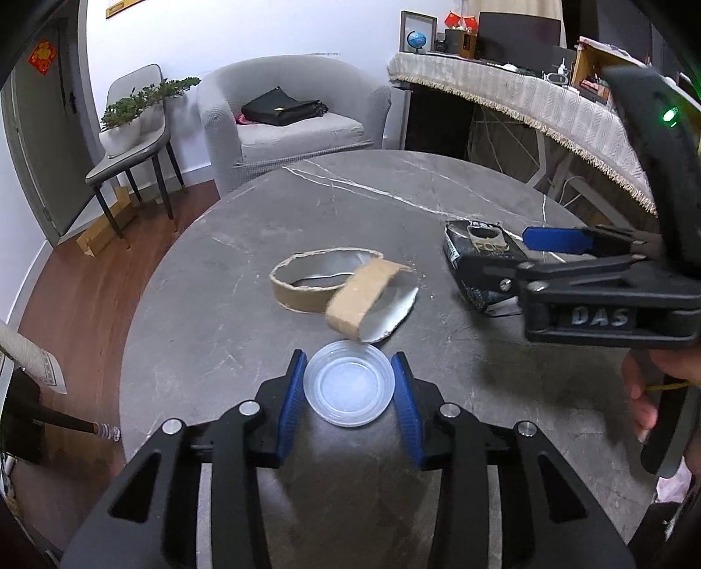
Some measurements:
Please report the distance between the lens and the tabletop at pixel (x=228, y=280). [cm] A rough figure will do. Answer: around 16 cm
Let me know the depth of the spot at (x=359, y=473). [cm] A rough figure will do. Answer: around 10 cm
what's the real distance the lid at pixel (x=349, y=390) to the tabletop at pixel (x=228, y=280)
[cm] A rough figure will do. Answer: around 11 cm
Would you say the lid at pixel (x=349, y=390) sits under 26 cm away from the camera? Answer yes or no. Answer: yes
For this photo, is the spot at (x=294, y=514) or the spot at (x=159, y=354) closer to the camera? Answer: the spot at (x=294, y=514)
Tell me how far into the scene the spot at (x=225, y=219) sits, measured from the camera. [cm] A rough figure will do. Answer: around 21 cm
Where along the depth axis is the spot at (x=523, y=187), counting from the camera? [cm] A rough figure will do. Answer: around 28 cm
